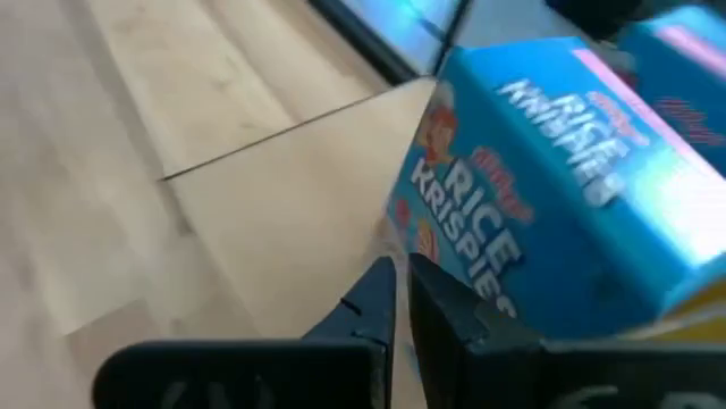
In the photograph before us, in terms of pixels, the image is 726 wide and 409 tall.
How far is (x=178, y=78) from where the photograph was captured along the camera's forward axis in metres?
0.29

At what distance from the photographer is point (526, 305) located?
8.5cm

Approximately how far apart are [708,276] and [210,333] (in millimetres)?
208

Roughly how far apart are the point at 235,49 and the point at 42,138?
156mm

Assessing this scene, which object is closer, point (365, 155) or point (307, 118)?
point (365, 155)

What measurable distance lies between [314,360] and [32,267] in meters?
0.24

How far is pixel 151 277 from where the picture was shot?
208 millimetres

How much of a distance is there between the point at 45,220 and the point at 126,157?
2.30 inches

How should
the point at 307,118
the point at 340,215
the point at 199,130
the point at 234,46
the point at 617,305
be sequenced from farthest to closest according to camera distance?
the point at 234,46 → the point at 307,118 → the point at 199,130 → the point at 340,215 → the point at 617,305

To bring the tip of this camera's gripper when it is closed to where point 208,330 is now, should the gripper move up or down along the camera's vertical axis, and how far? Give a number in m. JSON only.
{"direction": "down", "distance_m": 0.049}

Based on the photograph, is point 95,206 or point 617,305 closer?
point 617,305

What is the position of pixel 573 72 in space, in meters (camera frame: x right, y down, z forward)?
(0.049, -0.032, 0.089)

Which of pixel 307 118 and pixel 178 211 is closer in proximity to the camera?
pixel 178 211

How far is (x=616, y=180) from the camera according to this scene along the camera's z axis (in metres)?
0.07

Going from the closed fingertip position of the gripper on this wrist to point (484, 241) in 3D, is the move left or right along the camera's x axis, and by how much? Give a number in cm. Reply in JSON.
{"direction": "right", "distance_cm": 1.8}

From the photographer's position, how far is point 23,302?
189 mm

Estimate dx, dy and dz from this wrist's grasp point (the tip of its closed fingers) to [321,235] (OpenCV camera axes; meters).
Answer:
(-0.036, -0.003, 0.086)

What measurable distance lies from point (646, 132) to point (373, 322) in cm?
7.3

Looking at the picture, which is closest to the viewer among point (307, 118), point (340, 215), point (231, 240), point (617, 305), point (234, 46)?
point (617, 305)

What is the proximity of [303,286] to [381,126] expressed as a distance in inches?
4.69

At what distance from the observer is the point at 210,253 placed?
0.584ft

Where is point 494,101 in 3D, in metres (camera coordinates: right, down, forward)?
(0.028, -0.023, 0.082)

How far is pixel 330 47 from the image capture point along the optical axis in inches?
13.69

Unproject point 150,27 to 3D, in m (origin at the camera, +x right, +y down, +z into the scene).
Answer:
(-0.189, -0.152, 0.312)

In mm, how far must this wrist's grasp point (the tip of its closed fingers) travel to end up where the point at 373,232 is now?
94

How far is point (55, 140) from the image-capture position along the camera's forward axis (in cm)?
24.0

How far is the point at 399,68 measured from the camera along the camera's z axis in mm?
323
